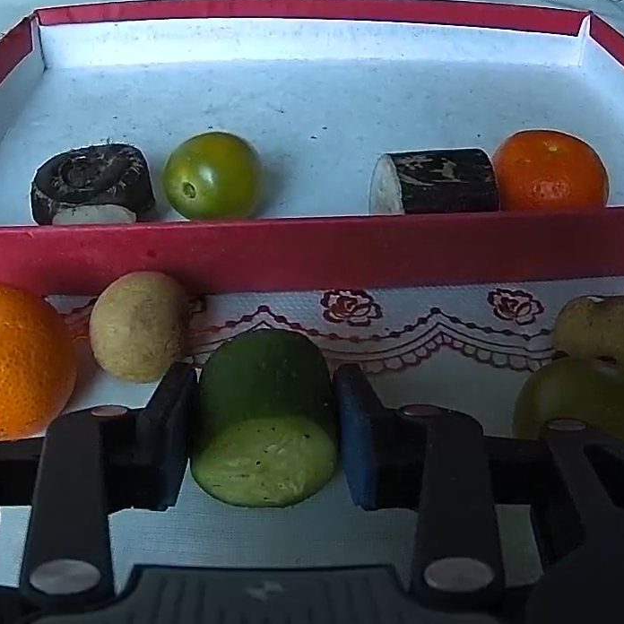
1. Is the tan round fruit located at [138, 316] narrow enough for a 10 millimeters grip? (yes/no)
no
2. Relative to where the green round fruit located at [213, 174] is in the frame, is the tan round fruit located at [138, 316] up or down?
down
